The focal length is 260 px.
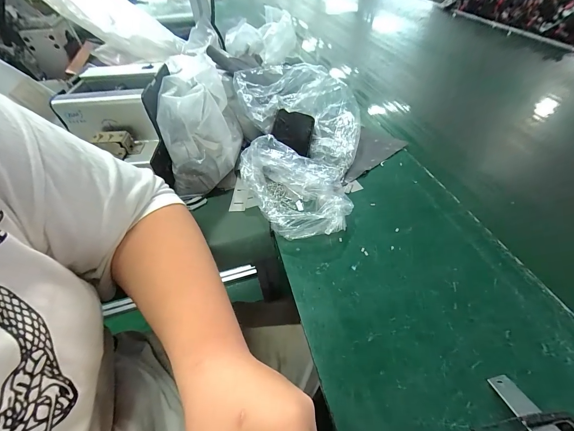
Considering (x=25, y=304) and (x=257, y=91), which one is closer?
(x=25, y=304)

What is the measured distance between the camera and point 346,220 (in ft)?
1.24

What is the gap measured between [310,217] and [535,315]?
0.904ft

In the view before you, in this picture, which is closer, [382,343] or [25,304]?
[25,304]

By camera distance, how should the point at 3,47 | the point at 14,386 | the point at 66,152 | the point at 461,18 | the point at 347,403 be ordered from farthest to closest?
the point at 461,18
the point at 3,47
the point at 347,403
the point at 66,152
the point at 14,386

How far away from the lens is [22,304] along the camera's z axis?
17.1 cm

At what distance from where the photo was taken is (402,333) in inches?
11.18

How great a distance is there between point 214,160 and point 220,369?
0.30 m

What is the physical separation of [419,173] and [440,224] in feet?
0.40

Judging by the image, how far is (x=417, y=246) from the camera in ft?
1.15

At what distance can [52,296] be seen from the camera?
19.2 cm

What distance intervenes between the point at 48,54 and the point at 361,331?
682 millimetres

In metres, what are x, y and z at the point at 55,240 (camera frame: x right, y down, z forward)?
(-0.191, 0.020, 0.218)

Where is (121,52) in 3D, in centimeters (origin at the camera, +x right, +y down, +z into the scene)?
(-32.0, -31.5, 51.1)

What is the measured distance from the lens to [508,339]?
0.903ft

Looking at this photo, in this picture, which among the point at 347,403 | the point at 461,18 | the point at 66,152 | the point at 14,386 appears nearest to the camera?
the point at 14,386

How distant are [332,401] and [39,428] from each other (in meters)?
0.22

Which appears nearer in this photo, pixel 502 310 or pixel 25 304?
pixel 25 304

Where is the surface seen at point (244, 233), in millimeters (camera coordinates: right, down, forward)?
(-60, 25, 378)

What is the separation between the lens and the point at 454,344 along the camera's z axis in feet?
0.90

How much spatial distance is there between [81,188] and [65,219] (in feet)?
0.09

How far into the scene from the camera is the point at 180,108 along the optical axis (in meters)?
0.36

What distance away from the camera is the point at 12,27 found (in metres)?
0.45
